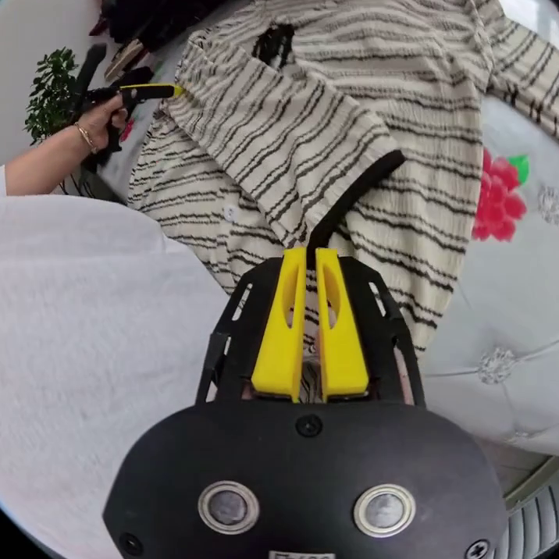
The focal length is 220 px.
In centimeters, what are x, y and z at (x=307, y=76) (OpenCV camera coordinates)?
(2.2, -19.3, 15.2)

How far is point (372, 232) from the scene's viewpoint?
0.478ft

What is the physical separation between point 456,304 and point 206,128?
12.47 inches

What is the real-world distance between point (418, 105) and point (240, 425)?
0.719 ft

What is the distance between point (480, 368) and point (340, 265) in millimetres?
148

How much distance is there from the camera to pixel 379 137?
127mm

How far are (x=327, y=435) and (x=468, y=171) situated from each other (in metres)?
0.175

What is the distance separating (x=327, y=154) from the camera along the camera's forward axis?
0.503 ft

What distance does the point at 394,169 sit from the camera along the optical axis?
13.1 cm

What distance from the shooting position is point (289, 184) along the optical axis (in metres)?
0.175

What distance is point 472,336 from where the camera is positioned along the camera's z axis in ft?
0.395

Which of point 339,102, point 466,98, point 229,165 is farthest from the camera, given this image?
point 229,165

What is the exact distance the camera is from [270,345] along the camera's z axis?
0.074m

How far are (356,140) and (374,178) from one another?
35 millimetres

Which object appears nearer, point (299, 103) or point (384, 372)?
point (384, 372)

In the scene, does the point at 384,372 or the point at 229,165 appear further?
the point at 229,165

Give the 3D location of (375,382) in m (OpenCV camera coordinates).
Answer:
(0.029, 0.032, 0.060)

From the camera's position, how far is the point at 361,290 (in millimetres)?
88

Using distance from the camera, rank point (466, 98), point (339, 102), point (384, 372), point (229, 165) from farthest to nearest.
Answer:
point (229, 165) > point (339, 102) > point (466, 98) > point (384, 372)

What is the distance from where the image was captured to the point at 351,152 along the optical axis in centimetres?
14.1

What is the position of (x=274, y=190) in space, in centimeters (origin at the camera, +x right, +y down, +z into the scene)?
(-0.5, -7.8, 18.2)

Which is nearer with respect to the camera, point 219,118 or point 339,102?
point 339,102
